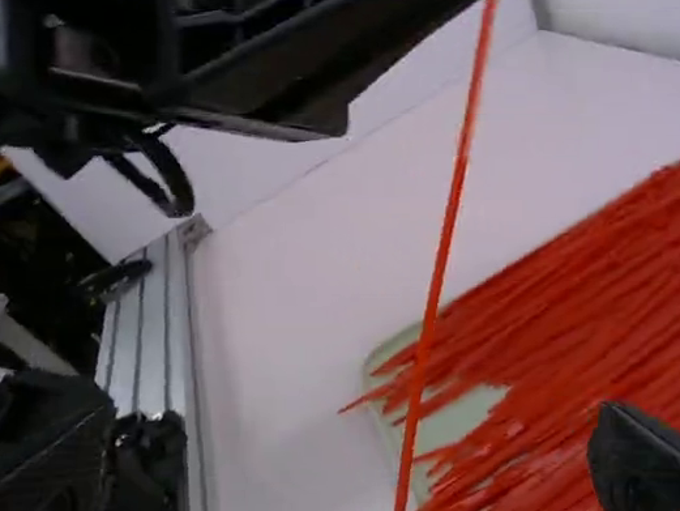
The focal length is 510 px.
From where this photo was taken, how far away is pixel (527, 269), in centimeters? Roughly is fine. It's 46 cm away.
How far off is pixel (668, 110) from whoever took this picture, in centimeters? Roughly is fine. The depth is 54 cm.
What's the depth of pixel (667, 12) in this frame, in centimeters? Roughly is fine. Maybe 60 cm.
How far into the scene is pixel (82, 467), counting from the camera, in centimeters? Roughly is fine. Maybe 9 cm.
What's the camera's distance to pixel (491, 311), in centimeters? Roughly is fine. That's 44 cm.
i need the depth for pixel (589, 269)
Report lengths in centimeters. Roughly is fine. I'd estimate 42 cm.
